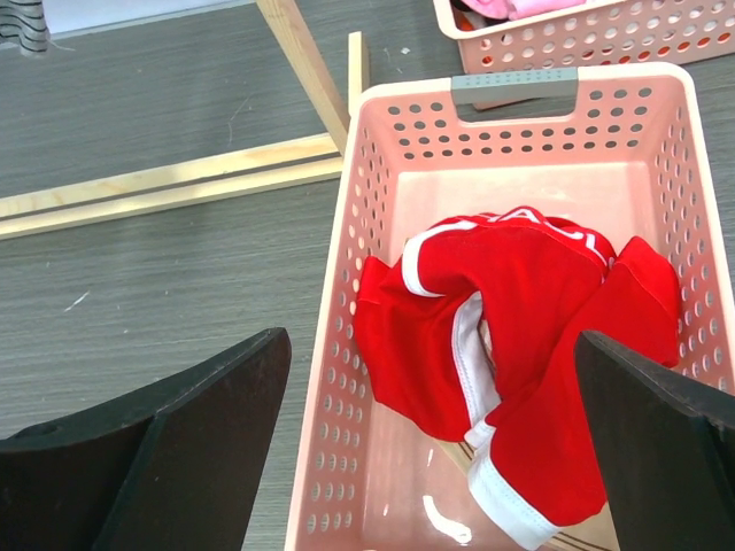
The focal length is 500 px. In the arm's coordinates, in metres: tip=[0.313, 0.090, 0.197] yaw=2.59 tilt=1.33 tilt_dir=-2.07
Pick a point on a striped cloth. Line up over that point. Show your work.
Striped cloth: pixel (20, 29)
Where the gripper would land: (477, 415)
Offset right in the picture ≈ -0.210 m
Offset up in the picture ≈ 0.174 m
Picture right, in the arm's axes = (cos(yaw), sin(yaw)) = (cos(2.59), sin(2.59)) = (-0.852, 0.524)
Picture up, in the arm's axes = (-sin(yaw), cos(yaw)) = (-0.524, -0.852)
Move = offset right * picture right + offset up * picture up = -0.210 * (-0.852, 0.524) + 0.174 * (-0.524, -0.852) = (0.088, -0.258) m
Target = tip + move = (0.313, 0.090) + (0.088, -0.258) = (0.401, -0.168) m
Length of the move = sqrt(0.088^2 + (-0.258)^2) = 0.273 m
Lined up already (within 0.02 m)? 0.273 >= 0.02, so no
